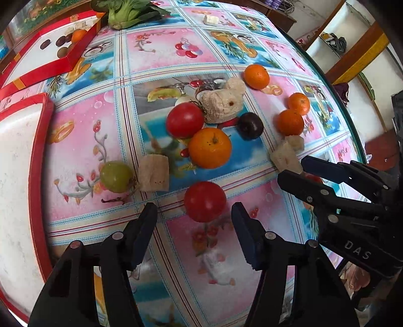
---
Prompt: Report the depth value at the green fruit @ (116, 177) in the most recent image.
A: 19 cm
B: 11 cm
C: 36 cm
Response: B

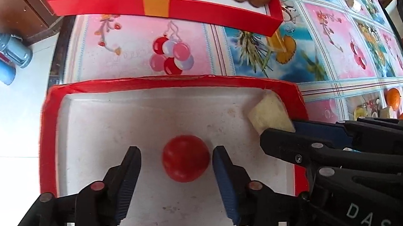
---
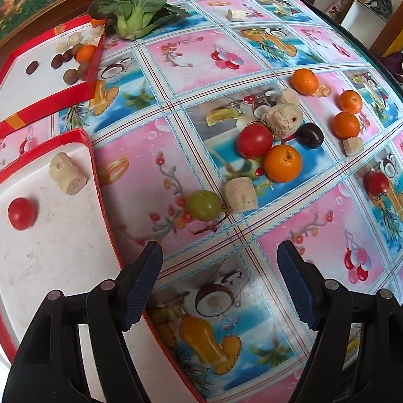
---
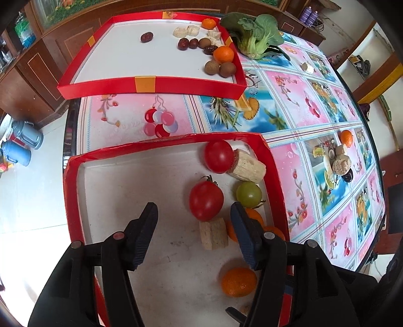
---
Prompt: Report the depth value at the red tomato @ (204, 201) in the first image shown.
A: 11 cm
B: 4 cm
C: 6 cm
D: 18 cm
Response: A

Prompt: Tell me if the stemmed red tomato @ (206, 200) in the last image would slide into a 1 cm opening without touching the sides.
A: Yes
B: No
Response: B

